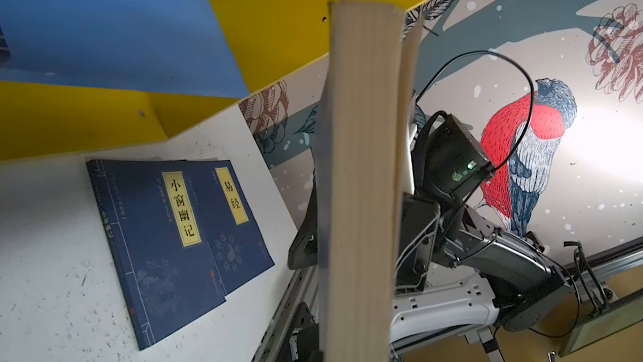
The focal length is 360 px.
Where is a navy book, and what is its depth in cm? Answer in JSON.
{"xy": [187, 246], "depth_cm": 44.2}
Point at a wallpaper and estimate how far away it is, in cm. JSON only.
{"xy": [587, 1], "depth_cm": 70.3}
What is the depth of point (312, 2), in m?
0.44
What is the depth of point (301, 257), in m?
0.26
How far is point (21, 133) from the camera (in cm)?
30.3
